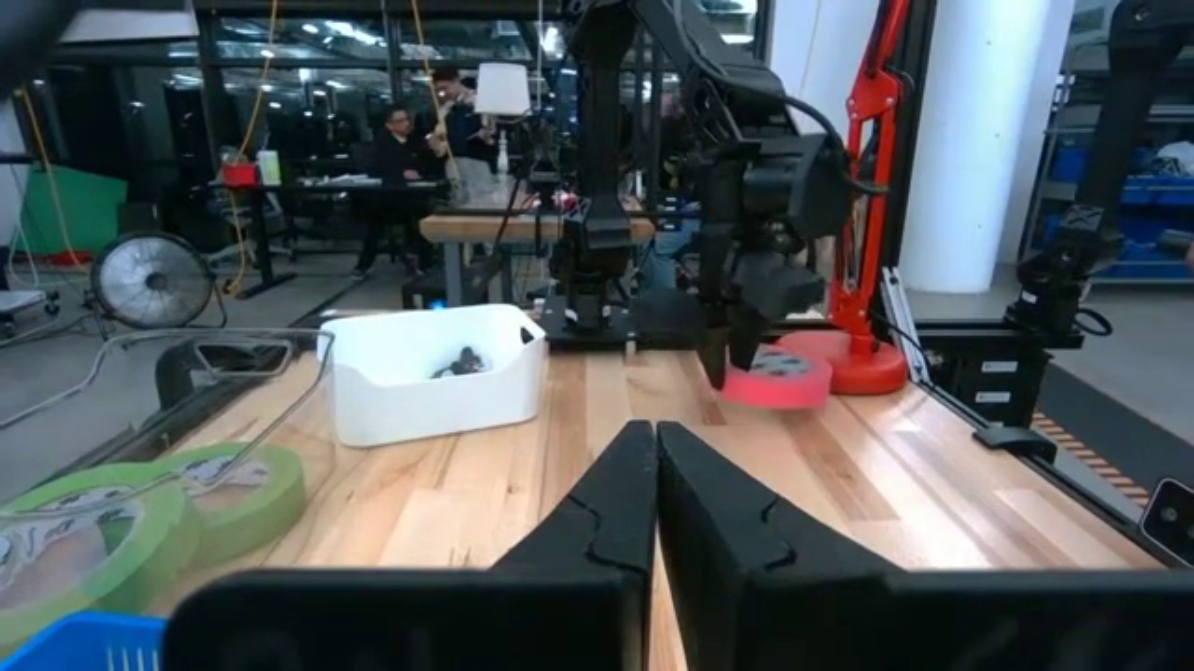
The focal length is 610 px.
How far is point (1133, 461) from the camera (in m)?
2.236
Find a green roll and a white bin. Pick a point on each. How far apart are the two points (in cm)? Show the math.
Green roll: pixel (243, 524), depth ~ 37.9 cm
White bin: pixel (396, 407), depth ~ 51.1 cm
Gap across the image ~ 8.0 cm
Depth gap = 51.1 - 37.9 = 13.2 cm
Distance = sqrt(gap across the image**2 + depth gap**2) = sqrt(8.0**2 + 13.2**2) = 15.4 cm
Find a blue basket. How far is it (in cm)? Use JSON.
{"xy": [88, 640], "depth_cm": 25.2}
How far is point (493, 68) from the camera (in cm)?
273.7
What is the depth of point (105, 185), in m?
4.230
